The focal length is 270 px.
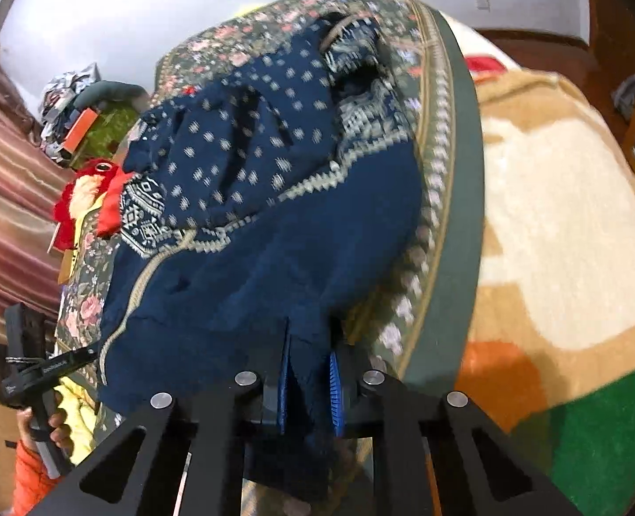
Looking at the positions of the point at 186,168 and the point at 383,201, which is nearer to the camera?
the point at 383,201

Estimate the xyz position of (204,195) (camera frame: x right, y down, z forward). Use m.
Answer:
(-0.107, -0.060, 0.238)

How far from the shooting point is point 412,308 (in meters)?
0.139

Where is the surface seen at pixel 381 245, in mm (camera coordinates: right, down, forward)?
(33, -6, 136)

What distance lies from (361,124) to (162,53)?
1.655 metres

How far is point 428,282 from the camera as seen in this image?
0.473 ft

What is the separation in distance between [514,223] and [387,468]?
0.570 feet

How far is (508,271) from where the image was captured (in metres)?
0.140

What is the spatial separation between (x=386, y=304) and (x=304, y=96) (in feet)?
0.721

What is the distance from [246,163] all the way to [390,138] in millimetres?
129

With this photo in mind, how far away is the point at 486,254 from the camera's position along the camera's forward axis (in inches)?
5.96

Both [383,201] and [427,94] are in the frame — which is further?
[427,94]

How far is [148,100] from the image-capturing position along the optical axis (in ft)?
4.416

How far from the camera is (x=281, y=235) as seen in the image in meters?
0.164

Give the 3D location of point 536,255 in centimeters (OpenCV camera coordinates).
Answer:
(14.2, -0.2, 13.4)

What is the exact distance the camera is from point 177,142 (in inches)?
9.86

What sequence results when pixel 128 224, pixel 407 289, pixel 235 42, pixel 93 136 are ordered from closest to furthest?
pixel 407 289 < pixel 128 224 < pixel 235 42 < pixel 93 136

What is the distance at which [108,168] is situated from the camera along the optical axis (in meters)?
0.611

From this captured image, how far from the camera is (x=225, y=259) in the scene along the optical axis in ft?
0.562

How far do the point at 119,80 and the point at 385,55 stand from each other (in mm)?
1848

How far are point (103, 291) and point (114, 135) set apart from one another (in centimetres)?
147.5

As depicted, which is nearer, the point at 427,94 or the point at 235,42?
the point at 427,94

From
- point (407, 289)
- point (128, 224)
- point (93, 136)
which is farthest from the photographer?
point (93, 136)
